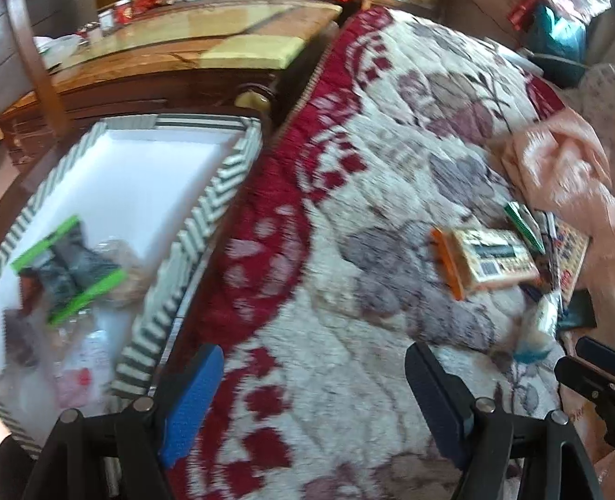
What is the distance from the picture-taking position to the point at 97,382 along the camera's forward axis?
125mm

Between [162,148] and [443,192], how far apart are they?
1.010 ft

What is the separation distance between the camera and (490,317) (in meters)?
0.192

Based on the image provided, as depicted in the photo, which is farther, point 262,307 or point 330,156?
point 330,156

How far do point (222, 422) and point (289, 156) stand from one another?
25.9cm

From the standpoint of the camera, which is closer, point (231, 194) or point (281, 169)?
point (231, 194)

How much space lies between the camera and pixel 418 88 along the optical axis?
0.366m

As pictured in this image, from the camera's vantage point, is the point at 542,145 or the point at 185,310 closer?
the point at 185,310

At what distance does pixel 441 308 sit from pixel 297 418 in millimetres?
127

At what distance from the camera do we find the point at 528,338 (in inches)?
6.72

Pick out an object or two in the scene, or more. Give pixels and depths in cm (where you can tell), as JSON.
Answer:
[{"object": "peach blanket", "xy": [596, 210]}, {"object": "striped-edge white box", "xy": [206, 210], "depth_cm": 19.2}, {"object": "green-and-black pack", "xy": [69, 271], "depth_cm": 12.1}, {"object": "wooden table", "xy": [187, 52], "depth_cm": 43.3}, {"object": "orange box", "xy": [485, 261], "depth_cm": 20.9}]

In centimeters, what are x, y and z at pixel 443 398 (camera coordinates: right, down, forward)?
(4.2, 4.5, 7.2)

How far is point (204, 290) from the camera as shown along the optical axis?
20.5cm

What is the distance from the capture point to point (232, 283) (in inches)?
8.26

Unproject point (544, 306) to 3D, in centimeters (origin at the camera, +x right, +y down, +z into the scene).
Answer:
(19.8, 4.3, 17.4)

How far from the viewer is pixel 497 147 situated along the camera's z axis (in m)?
0.369

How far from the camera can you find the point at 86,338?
144 mm

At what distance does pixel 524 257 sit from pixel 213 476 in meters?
0.322
